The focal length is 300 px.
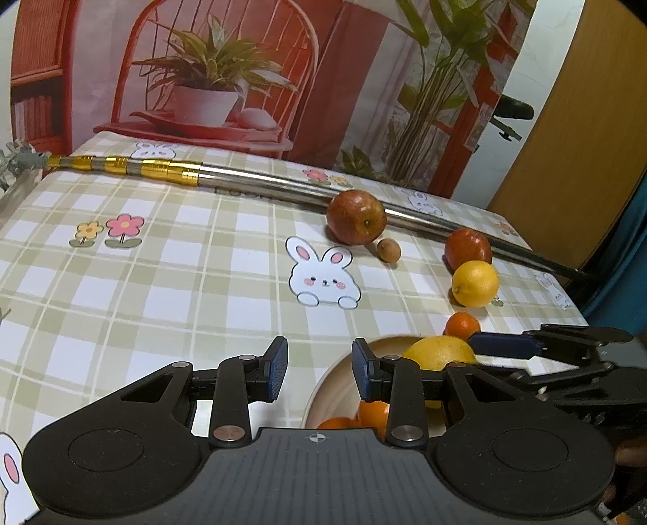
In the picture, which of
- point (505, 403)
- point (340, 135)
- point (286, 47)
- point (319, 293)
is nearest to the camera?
point (505, 403)

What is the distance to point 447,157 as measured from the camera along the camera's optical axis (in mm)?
846

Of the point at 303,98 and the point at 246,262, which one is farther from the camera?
the point at 303,98

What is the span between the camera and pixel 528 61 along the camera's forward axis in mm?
825

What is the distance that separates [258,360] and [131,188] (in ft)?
1.085

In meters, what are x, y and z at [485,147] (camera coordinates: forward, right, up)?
(1.043, 0.706, 0.518)

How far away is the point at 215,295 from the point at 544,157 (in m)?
0.868

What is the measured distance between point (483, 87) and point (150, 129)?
939 millimetres

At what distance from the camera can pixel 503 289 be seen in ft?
1.324

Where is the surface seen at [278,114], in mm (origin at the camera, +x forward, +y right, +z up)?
(674, -98, 390)

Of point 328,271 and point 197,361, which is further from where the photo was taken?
point 328,271

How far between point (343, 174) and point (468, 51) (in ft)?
1.920

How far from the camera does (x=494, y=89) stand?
2.261ft

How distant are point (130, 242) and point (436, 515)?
0.309 meters

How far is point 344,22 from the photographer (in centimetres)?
53.0

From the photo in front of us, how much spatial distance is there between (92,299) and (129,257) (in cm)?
5.9

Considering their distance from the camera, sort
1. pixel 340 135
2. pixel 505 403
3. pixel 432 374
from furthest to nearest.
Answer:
pixel 340 135
pixel 432 374
pixel 505 403

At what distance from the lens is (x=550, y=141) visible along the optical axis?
57.8cm

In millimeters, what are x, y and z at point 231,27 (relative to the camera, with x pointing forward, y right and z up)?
(478, -190, 537)

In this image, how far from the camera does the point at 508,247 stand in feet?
1.586

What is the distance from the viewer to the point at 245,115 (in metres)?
0.649

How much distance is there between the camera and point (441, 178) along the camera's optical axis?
89.9 centimetres

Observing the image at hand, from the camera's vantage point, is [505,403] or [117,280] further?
[117,280]
